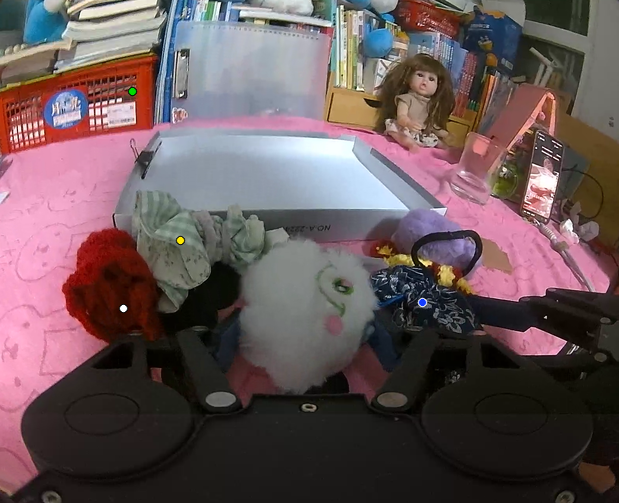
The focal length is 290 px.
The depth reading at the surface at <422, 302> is one hundred sixty-nine millimetres.
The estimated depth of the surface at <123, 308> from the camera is one hundred twenty-three millimetres.
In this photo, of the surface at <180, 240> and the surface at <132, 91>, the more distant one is the surface at <132, 91>.
